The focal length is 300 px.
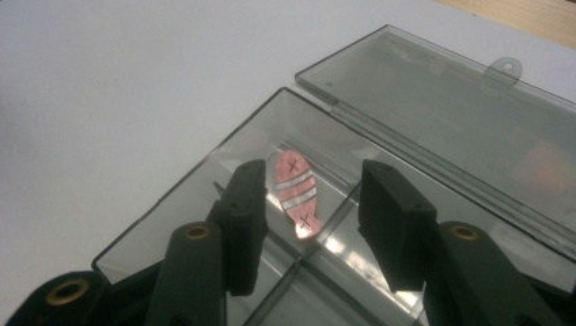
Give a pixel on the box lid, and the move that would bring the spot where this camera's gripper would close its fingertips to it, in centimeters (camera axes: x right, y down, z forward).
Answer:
(442, 116), offset (9.4, -4.0, 8.2)

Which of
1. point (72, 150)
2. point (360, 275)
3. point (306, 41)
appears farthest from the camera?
point (306, 41)

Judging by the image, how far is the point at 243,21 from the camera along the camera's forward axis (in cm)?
26.1

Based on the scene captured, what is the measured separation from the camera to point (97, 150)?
8.07 inches

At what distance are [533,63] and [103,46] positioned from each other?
1.135 feet

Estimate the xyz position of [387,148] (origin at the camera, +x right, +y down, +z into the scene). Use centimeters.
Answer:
(4.8, -0.7, 14.0)

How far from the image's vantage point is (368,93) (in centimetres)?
20.8

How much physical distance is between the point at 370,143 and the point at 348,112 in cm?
2.0

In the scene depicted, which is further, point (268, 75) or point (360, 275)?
point (268, 75)

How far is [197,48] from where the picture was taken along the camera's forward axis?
0.249m

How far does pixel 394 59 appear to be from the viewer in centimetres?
22.2

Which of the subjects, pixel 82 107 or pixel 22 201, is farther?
pixel 82 107

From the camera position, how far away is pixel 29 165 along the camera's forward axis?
0.203 metres

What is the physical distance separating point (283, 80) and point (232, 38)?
0.068 m

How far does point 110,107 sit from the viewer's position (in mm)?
224

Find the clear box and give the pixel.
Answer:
[204, 197]

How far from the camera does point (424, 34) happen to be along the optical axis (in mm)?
235

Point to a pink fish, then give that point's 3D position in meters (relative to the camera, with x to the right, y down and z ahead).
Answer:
(296, 194), at (0.006, 0.018, 0.170)

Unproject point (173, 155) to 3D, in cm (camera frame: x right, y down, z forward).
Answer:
(-7.6, -0.6, 19.8)

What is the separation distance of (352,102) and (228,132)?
0.289 ft
